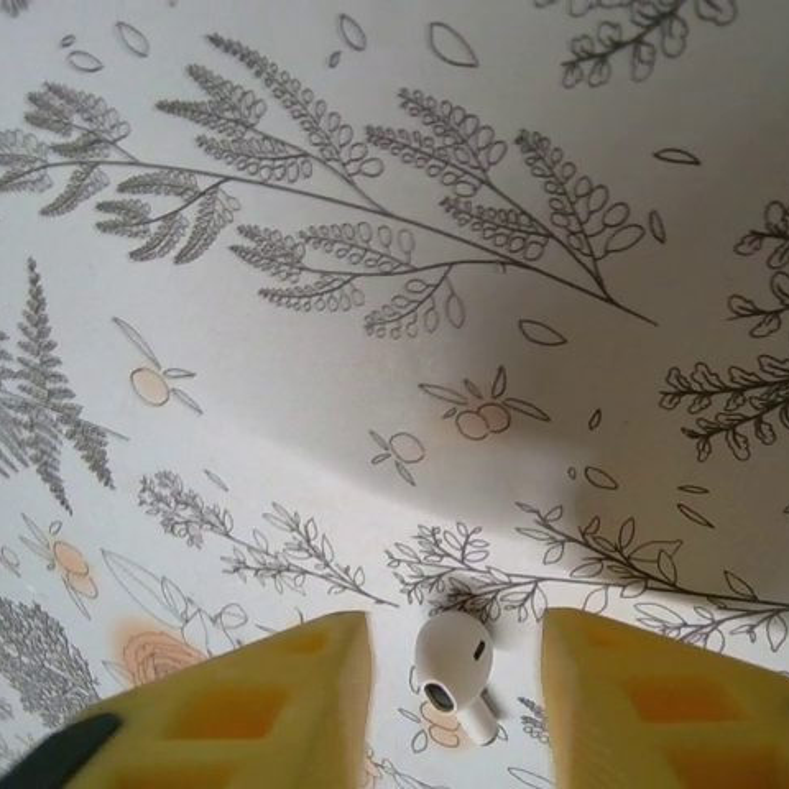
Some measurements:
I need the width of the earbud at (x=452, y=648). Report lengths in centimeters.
Around 1.3 centimeters
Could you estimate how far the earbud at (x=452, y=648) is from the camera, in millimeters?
Around 108 millimeters
